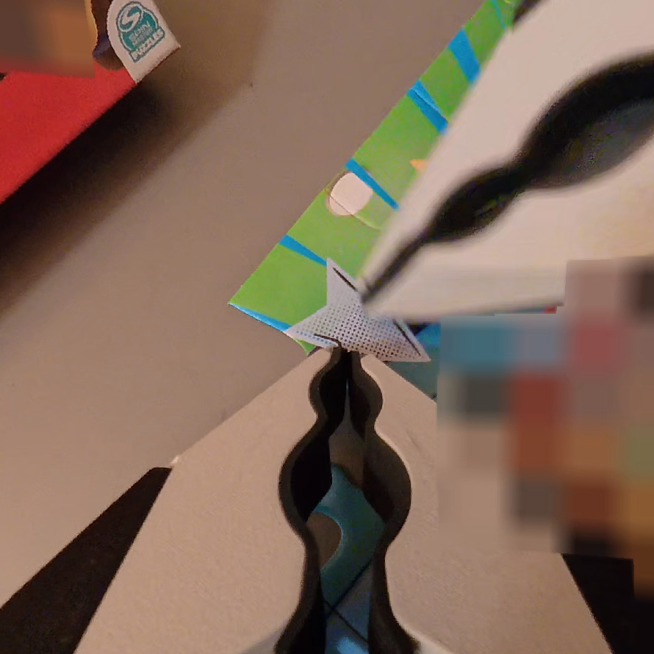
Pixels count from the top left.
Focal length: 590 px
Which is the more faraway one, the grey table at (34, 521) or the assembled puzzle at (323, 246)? The assembled puzzle.
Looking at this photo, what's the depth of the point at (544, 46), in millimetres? Depth: 126 mm.
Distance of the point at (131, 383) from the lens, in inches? That's 5.9 in.
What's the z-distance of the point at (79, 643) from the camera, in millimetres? 66 mm.
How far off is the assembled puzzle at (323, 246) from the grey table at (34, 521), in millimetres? 100 mm
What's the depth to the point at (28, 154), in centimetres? 14.2 cm, roughly.
